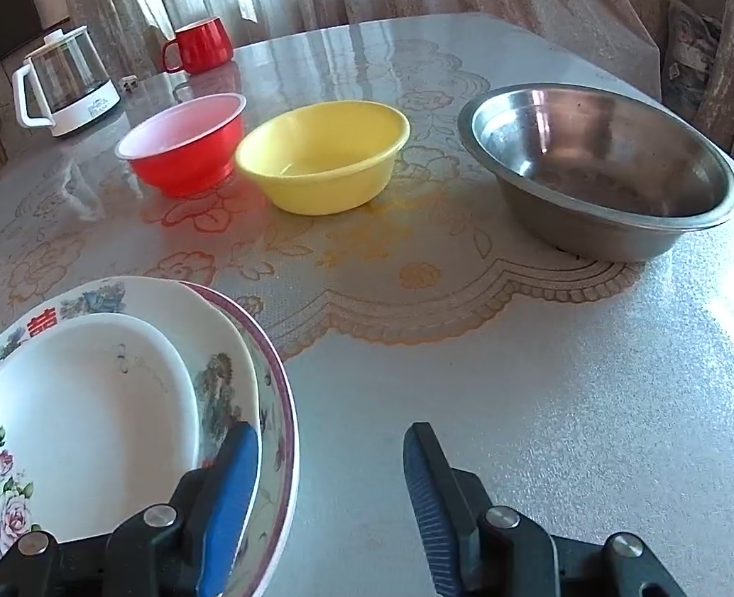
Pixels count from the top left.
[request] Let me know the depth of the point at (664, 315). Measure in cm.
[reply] 19.0
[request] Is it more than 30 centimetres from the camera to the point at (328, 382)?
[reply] No
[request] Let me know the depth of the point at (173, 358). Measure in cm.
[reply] 16.2
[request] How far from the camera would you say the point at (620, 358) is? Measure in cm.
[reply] 17.8
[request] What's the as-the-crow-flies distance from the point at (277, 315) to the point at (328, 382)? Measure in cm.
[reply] 5.1
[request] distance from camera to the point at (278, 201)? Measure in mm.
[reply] 267
